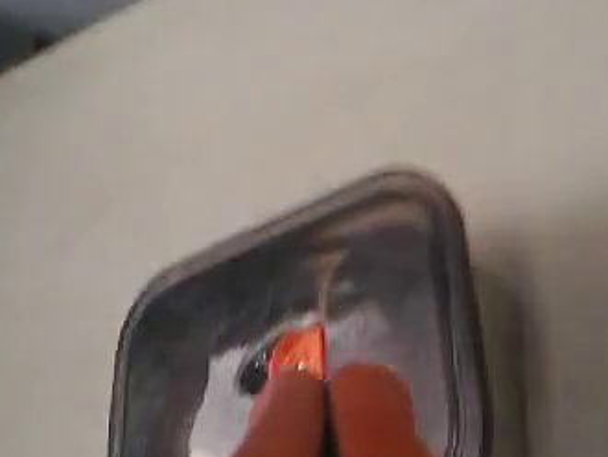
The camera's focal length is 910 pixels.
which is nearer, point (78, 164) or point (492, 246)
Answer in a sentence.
Point (492, 246) sits closer.

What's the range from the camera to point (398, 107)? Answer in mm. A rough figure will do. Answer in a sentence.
It's roughly 501 mm from the lens.

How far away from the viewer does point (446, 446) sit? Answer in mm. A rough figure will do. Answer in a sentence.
It's 309 mm away.

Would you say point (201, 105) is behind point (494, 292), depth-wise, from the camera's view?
Yes

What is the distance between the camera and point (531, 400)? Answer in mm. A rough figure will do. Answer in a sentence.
It's roughly 382 mm from the lens.

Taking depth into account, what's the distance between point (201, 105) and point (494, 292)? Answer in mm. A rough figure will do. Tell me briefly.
roughly 327 mm

